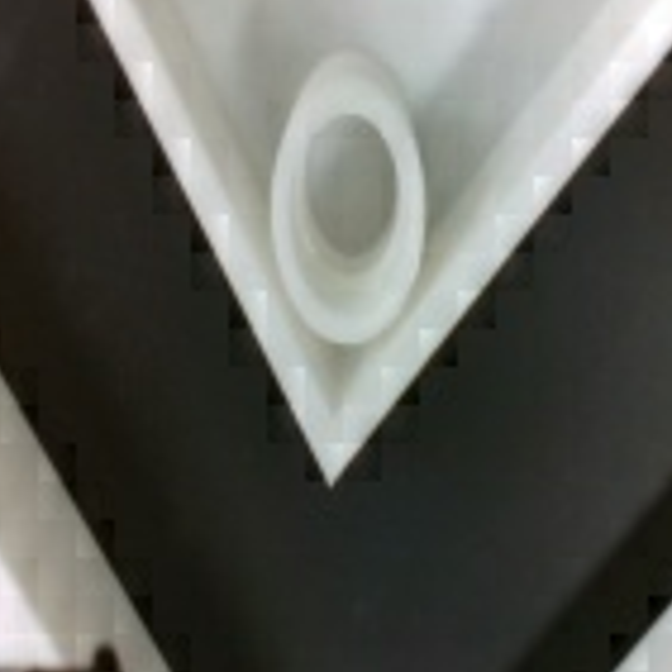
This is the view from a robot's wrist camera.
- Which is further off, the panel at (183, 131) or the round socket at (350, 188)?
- The round socket
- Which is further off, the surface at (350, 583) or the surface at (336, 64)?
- The surface at (350, 583)
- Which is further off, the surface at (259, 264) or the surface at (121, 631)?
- The surface at (121, 631)
